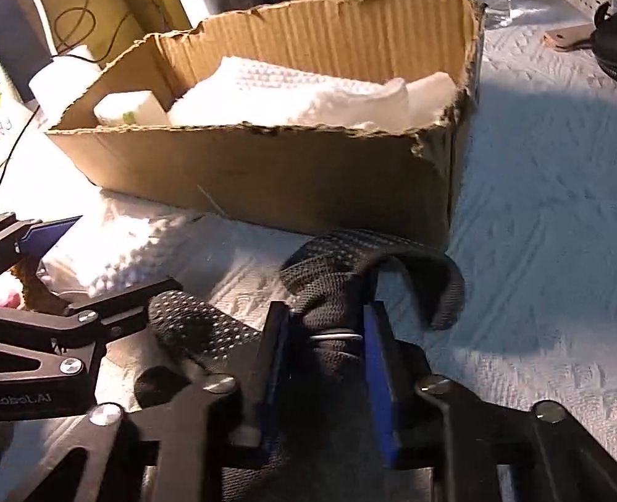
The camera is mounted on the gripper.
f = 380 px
Between pixel x=257, y=133 and pixel x=194, y=155, the lens is nearest to pixel x=257, y=133.
Between pixel x=504, y=128 and pixel x=535, y=41, the one lying at greater depth is pixel x=535, y=41.
From the look of it, pixel x=561, y=85 is 18 cm from the camera.
The estimated distance from pixel x=504, y=128 to pixel x=575, y=185 is 5 cm.
